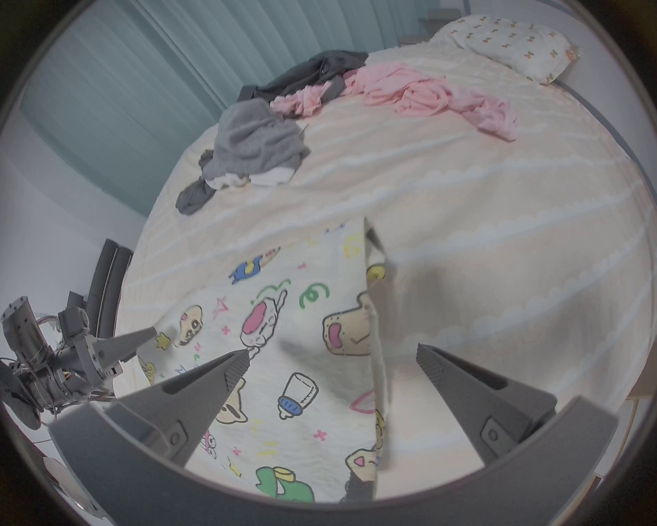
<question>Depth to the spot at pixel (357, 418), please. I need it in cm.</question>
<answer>8.2 centimeters</answer>
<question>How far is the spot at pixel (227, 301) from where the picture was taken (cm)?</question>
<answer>14.4 centimeters</answer>
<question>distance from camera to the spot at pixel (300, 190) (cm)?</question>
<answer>22.8 centimeters</answer>
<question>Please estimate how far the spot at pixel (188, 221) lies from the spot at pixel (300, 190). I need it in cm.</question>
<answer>31.6 centimeters</answer>
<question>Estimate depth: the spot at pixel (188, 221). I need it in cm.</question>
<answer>34.6 centimeters</answer>
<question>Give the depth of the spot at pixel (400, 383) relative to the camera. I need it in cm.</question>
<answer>11.4 centimeters</answer>
